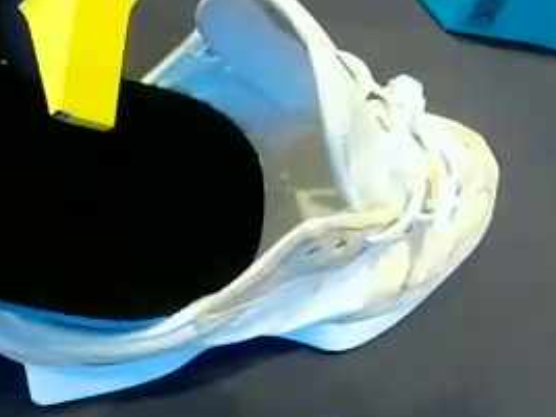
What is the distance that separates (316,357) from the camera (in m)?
0.22

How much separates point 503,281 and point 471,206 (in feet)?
0.30

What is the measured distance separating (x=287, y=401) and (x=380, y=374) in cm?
5.5

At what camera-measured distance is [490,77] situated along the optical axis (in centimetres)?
37.9

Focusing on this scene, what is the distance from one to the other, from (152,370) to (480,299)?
20.4cm

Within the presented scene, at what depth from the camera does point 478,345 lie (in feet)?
0.79

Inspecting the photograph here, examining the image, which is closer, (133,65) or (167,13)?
(133,65)

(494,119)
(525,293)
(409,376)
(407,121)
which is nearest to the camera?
(407,121)

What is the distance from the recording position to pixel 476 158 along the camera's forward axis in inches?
8.65

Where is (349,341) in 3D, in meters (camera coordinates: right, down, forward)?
(0.038, 0.065, 0.213)

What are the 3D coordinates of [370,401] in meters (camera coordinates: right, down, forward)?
(0.053, 0.098, 0.212)

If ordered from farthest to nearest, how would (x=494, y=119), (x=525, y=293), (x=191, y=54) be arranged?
1. (x=494, y=119)
2. (x=525, y=293)
3. (x=191, y=54)

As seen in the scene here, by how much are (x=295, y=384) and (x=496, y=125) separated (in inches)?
11.05

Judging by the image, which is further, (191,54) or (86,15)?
(191,54)

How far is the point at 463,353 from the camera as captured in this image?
23.7 centimetres

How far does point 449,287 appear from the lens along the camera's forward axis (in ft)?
0.84

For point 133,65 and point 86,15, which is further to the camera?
point 133,65

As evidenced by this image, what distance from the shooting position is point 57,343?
4.35 inches

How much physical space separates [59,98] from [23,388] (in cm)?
16.5

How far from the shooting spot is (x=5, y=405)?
168mm

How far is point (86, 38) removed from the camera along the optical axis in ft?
0.29

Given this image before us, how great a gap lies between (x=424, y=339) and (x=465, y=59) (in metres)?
0.28

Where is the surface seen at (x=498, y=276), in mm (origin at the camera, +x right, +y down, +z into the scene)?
(153, 39, 269)
